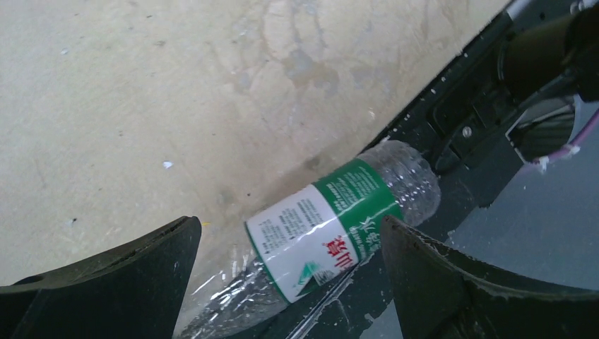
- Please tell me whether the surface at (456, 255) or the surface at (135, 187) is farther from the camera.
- The surface at (135, 187)
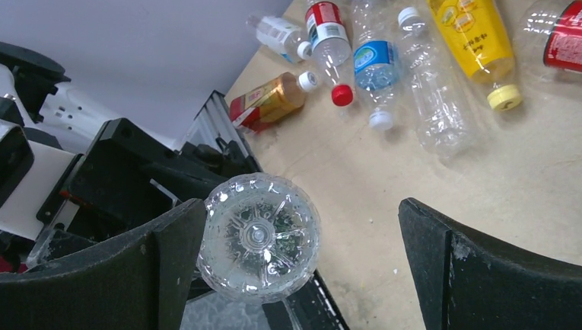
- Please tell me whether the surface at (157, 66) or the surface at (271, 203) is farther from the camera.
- The surface at (157, 66)
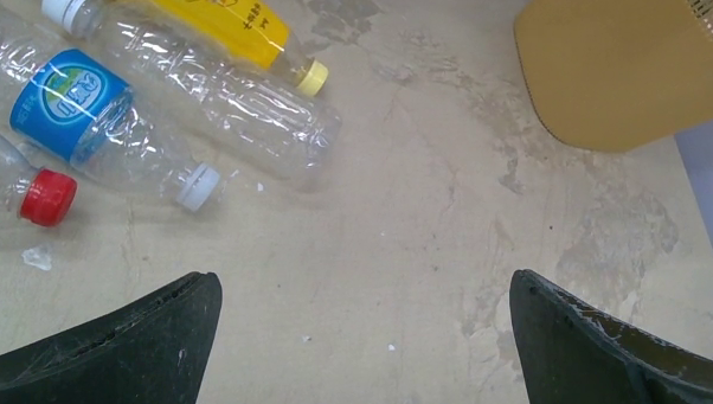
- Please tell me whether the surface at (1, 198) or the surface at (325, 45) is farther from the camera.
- The surface at (325, 45)
